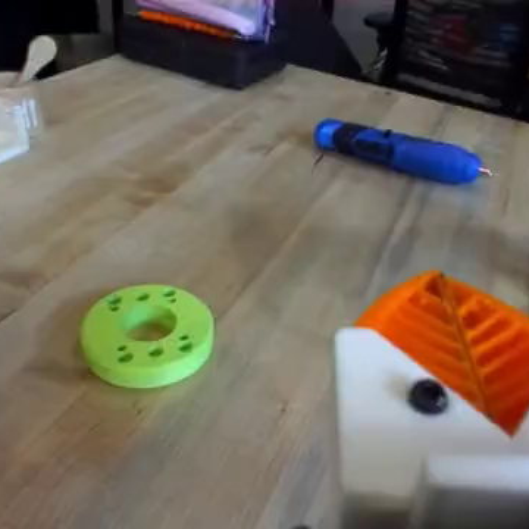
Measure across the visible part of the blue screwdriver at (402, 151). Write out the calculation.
Real span: about 4.6 cm
Edge pixels: (398, 170), (406, 135)
Span in the image = sqrt((406 - 398)^2 + (170 - 135)^2) = 36 px
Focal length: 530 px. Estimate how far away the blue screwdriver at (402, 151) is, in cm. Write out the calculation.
Depth = focal length * real span / span in the image = 530 * 4.6 / 36 = 67.7 cm
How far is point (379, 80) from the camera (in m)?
2.418
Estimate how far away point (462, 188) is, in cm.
68.1
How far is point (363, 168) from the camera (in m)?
0.689
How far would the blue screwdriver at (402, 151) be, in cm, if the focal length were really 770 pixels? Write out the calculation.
Depth = focal length * real span / span in the image = 770 * 4.6 / 36 = 98.4 cm
